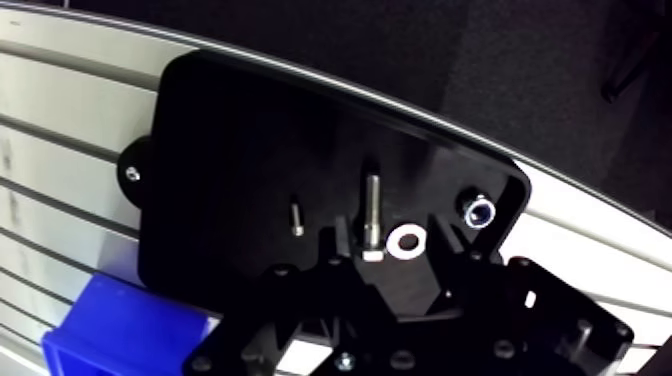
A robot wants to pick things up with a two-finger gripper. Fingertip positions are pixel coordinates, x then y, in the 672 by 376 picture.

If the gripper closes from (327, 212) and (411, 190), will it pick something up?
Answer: Yes

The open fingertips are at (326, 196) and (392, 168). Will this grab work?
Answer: No

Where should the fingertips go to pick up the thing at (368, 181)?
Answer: [[338, 219], [403, 208]]

